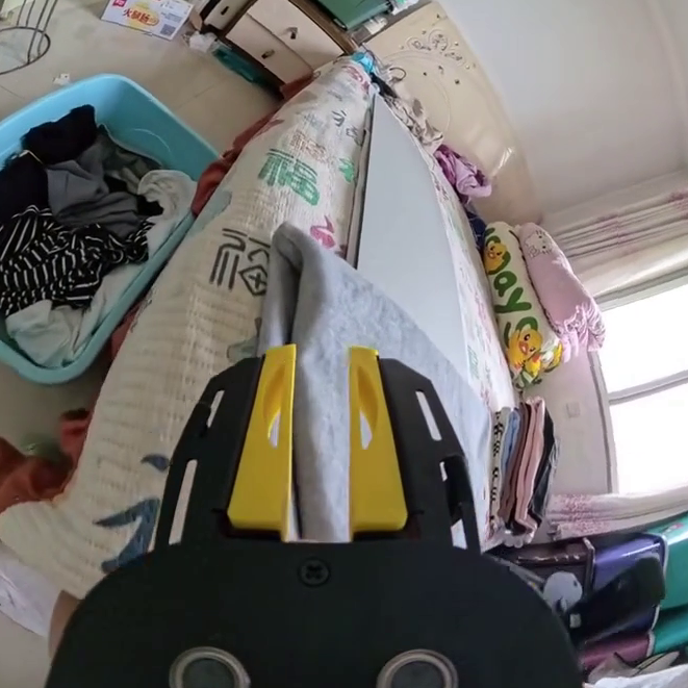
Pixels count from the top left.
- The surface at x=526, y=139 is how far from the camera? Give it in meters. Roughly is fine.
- 1.67 m
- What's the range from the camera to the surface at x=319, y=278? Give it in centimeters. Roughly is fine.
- 25 cm
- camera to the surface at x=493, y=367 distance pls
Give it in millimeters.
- 1078 mm
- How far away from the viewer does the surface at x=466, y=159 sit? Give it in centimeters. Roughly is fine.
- 177 cm
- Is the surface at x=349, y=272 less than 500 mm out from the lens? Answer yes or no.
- yes
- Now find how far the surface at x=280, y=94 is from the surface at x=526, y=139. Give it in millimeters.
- 1817 mm
